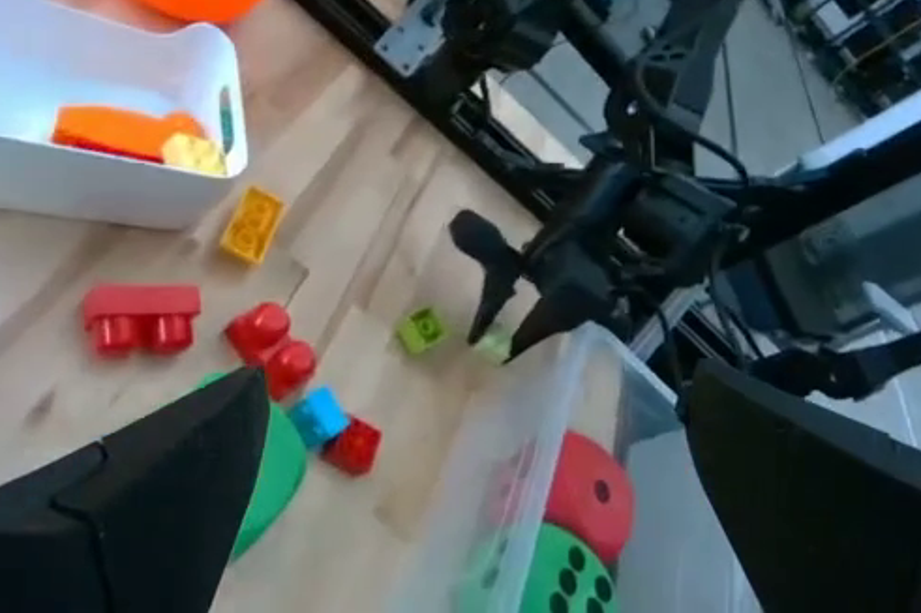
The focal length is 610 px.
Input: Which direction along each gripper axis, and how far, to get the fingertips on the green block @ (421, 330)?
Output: 0.4 inches to the left, 6.2 inches down, 14.5 inches forward.
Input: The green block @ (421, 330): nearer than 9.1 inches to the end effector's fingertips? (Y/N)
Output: N.
